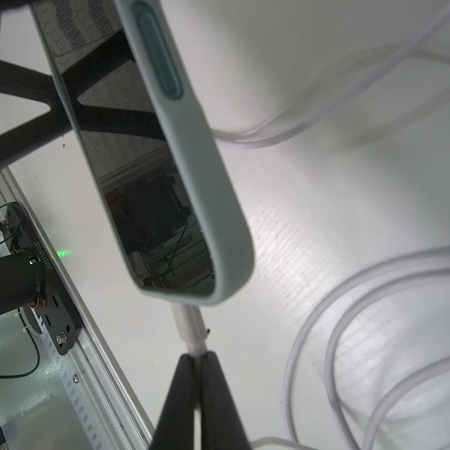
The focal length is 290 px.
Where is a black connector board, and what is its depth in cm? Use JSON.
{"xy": [58, 314], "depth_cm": 35.3}
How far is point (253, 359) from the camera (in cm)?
19.7
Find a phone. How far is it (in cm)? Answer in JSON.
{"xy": [154, 96], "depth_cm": 6.3}
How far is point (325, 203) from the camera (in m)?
0.155
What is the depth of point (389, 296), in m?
0.142
